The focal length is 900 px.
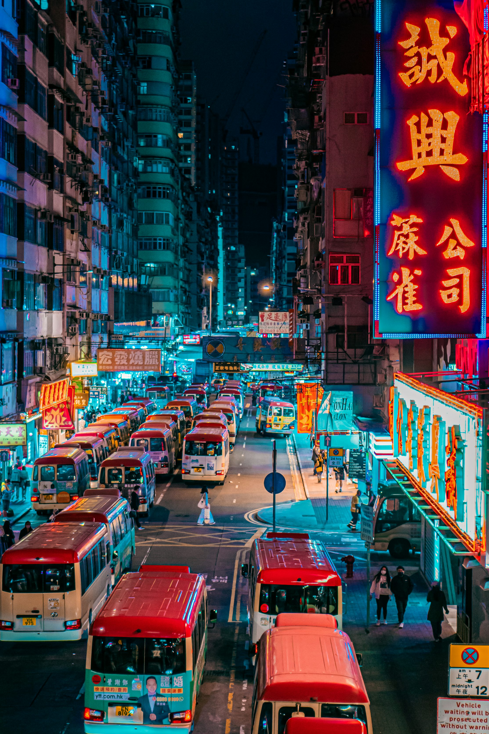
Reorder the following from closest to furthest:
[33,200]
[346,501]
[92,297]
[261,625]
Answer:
[261,625], [346,501], [33,200], [92,297]

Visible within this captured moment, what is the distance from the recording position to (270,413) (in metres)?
65.5

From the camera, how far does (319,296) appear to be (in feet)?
171

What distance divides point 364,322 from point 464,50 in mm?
23203

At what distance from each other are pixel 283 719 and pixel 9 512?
2436 centimetres

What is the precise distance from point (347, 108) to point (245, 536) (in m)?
21.7

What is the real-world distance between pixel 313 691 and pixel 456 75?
13901mm

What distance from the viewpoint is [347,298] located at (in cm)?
4303

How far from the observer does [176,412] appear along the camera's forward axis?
53169 mm

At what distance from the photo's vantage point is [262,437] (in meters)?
67.8

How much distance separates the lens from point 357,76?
4268 cm

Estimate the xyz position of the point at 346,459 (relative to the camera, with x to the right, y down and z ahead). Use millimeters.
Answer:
(4599, 4158, 40993)

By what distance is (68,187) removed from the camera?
5633 centimetres

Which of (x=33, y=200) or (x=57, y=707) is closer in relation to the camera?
(x=57, y=707)

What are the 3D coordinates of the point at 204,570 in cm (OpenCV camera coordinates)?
(-117, 597, 2654)

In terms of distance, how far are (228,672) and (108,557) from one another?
5.75m

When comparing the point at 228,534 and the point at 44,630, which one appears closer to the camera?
the point at 44,630

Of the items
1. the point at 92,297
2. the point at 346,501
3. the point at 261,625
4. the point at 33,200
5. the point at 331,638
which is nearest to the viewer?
the point at 331,638

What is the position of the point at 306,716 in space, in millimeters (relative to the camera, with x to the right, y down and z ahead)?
(864, 4835, 12587)

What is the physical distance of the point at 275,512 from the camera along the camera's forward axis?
34528 mm

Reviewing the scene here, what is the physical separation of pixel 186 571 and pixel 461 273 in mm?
8711

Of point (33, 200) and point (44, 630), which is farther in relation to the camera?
point (33, 200)

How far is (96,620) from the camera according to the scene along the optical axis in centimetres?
1484
